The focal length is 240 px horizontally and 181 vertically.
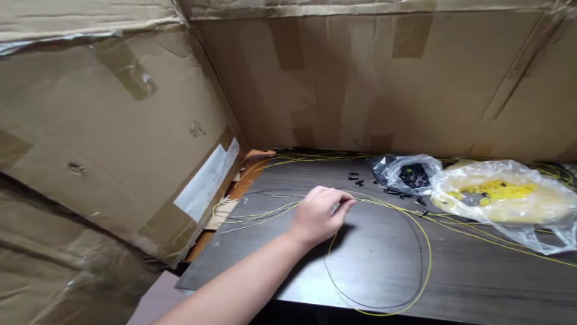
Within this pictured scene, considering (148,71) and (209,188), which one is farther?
(209,188)

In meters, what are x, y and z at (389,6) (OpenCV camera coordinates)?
(0.163, -0.330, 0.374)

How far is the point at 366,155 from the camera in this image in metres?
0.633

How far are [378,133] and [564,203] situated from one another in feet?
1.358

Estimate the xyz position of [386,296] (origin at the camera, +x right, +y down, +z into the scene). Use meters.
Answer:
(0.135, 0.246, 0.296)

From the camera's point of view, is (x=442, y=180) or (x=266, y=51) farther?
(x=266, y=51)

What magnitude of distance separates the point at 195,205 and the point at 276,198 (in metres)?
0.154

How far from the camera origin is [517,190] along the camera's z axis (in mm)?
422

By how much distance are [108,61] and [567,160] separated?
3.068ft

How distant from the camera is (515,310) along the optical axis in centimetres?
24.5

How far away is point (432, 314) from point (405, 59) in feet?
1.785

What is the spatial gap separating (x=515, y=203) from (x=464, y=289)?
0.237 metres

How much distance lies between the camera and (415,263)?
334 mm

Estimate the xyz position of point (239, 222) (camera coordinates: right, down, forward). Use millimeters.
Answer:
(-91, 155, 477)

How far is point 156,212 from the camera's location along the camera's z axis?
0.396m

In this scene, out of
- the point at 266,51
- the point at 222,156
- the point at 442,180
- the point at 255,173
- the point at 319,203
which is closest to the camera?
the point at 319,203

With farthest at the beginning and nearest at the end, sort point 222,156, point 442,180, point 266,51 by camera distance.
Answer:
point 222,156
point 266,51
point 442,180

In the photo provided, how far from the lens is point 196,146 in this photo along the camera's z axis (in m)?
0.485

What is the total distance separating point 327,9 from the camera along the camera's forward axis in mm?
413

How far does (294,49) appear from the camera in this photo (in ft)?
1.595

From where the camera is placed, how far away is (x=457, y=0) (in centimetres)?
33.5

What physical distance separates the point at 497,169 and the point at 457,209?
162mm
